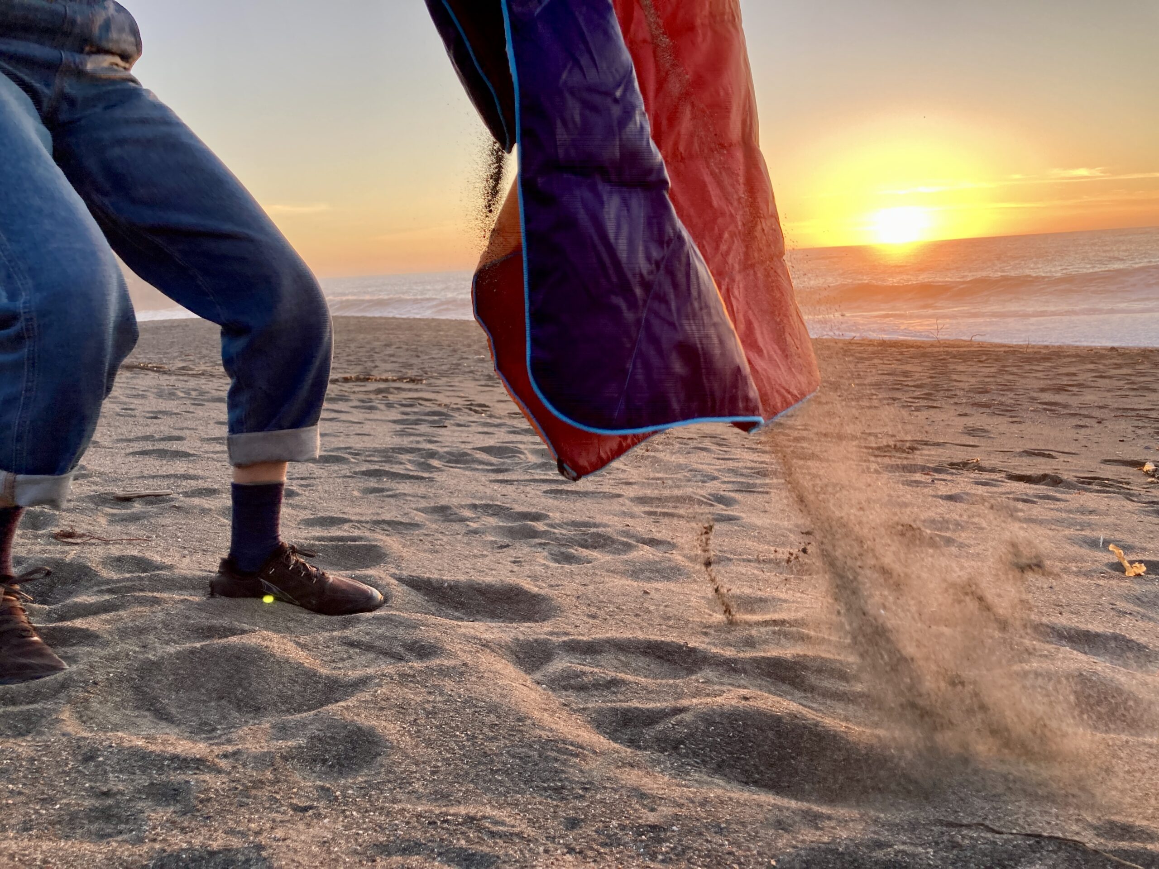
Operator: Am I right that the spot at (13, 269) is closer to the camera than the dark blue sock at (255, 524), or not? Return a boolean.
Robot: true
Operator: Am I right that the spot at (967, 742) is closer to the camera than the dark sneaker at (296, 585), or not? Return a boolean.
Robot: true
Operator: Judge whether the rolled denim cuff at (274, 446) lies more than 4 ft away from the camera. Return a boolean.
Robot: true
Operator: From the camera's point of view, is the spot at (1026, 731) more than 10 ft away? Return a boolean.
Robot: false
Operator: the depth at the spot at (294, 299)?
Robot: approx. 5.9 ft
Operator: Give an estimate of the distance between the rolled denim cuff at (274, 446) and the dark sneaker at (296, 585).
Robot: approx. 0.8 ft
